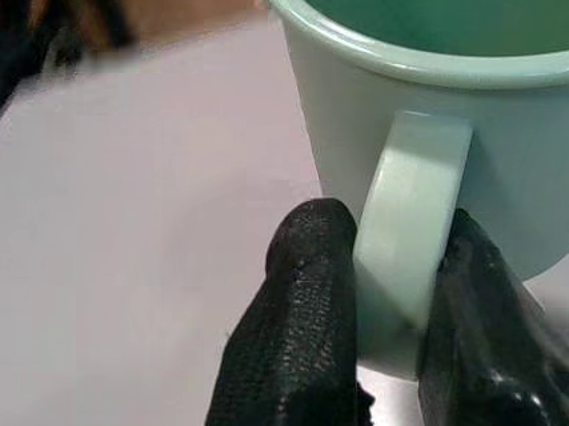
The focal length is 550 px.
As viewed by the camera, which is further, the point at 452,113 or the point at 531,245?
the point at 531,245

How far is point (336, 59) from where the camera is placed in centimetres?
8.0

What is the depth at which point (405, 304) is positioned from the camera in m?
0.073

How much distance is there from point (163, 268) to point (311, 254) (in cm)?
17.7

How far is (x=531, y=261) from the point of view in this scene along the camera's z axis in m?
0.122

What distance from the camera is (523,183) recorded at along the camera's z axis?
0.090 m

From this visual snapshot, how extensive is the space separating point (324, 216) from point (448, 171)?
0.064 ft

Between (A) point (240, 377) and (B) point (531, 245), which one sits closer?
(A) point (240, 377)

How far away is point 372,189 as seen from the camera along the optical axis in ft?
0.252

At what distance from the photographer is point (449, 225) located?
73 millimetres

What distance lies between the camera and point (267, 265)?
0.083 m

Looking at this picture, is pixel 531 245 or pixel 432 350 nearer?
pixel 432 350

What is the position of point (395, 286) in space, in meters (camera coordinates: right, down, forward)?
(0.015, 0.010, 0.073)

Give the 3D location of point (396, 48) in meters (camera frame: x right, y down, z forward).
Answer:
(0.016, -0.023, 0.074)

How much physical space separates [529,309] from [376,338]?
0.070 ft

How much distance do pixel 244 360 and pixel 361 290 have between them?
20 mm

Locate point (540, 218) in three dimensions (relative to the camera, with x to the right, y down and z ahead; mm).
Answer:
(51, 1, 103)

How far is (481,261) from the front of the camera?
0.071m

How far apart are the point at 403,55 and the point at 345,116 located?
0.020 metres

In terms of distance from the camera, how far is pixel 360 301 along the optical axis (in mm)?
75
